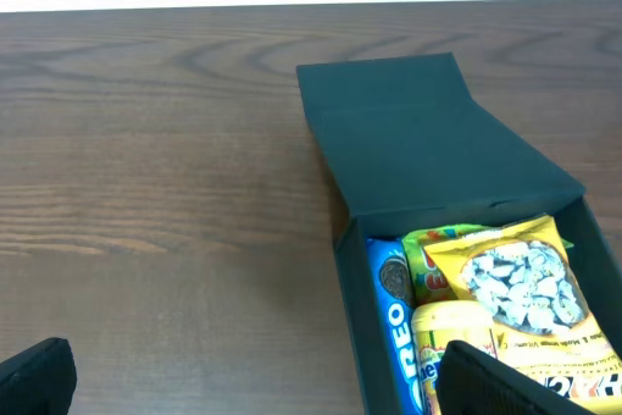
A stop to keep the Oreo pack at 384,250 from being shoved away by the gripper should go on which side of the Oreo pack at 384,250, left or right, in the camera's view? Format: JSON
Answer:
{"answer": "right"}
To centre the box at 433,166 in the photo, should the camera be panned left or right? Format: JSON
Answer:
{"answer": "right"}
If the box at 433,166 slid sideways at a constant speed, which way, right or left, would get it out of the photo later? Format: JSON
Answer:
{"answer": "left"}
